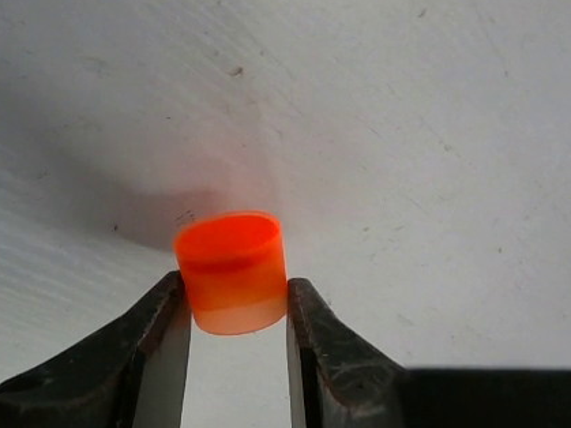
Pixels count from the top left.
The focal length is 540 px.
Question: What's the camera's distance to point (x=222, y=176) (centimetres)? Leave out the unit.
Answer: 14.5

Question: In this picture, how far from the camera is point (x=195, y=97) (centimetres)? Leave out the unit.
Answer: 12.8

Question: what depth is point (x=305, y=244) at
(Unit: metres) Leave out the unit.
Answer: 0.169

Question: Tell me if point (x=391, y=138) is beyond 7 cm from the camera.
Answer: Yes.

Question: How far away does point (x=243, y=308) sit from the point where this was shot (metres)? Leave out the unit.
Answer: 0.135

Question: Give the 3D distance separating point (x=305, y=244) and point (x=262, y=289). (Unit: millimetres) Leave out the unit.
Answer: 38

